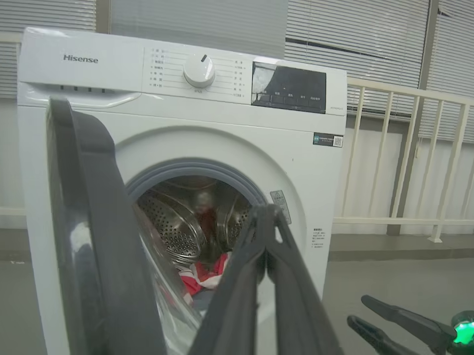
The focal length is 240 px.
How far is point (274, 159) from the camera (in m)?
0.483
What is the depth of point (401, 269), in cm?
145.4
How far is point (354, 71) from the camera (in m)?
1.521
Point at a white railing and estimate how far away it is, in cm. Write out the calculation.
Pixel: (439, 221)
Edges: (452, 225), (473, 99)
Size in pixels = sqrt((473 - 452)^2 + (225 - 99)^2) = 128 px
True size: about 88.3 cm
Depth = focal length * true size / size in pixels = 240 * 88.3 / 128 = 165.6 cm
